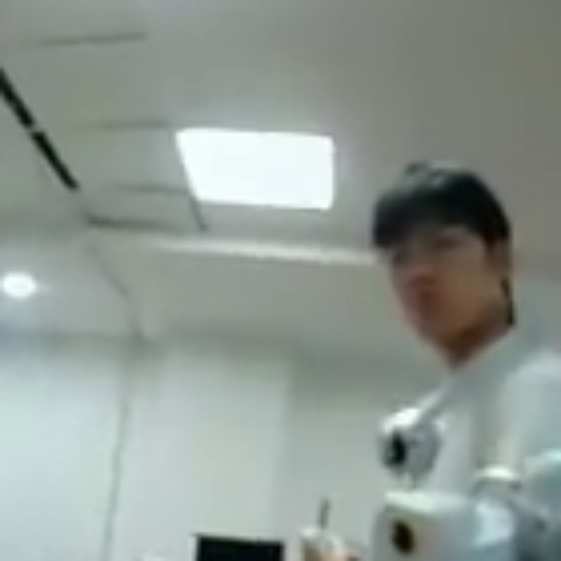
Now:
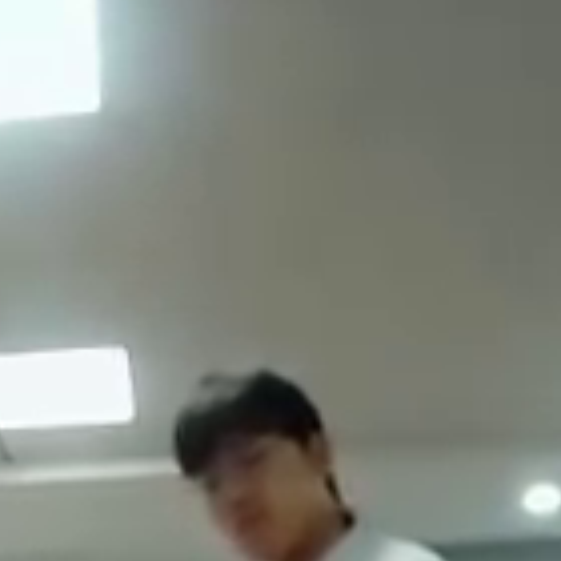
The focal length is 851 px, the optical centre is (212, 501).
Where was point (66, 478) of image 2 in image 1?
[258, 255]
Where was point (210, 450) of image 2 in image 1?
[403, 228]
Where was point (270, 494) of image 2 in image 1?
[450, 281]
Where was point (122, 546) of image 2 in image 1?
[303, 328]
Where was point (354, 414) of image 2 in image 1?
[546, 242]
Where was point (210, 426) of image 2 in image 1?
[407, 208]
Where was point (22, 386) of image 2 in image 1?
[226, 162]
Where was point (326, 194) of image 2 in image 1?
[541, 25]
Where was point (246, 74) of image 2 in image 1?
out of view
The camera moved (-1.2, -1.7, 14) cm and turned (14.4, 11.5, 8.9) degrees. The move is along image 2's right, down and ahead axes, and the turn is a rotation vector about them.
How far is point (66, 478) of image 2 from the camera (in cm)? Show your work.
Match in image 1: (258, 255)
Lens distortion: too large to triangulate
Estimated depth ≈ 397.4 cm
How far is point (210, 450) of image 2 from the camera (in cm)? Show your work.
Match in image 1: (403, 228)
Lens distortion: too large to triangulate
Estimated depth ≈ 101.2 cm
